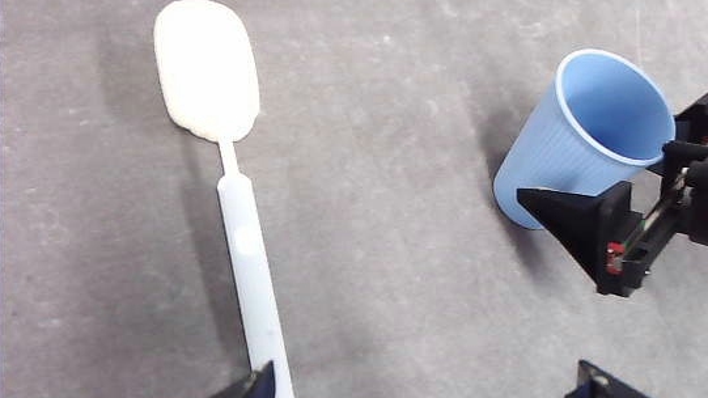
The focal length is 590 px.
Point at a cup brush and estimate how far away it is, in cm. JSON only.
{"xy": [253, 287], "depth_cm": 32.8}
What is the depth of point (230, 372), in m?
0.32
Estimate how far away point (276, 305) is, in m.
0.34
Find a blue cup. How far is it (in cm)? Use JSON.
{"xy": [571, 145], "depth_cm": 35.1}
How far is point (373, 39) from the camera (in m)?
0.47
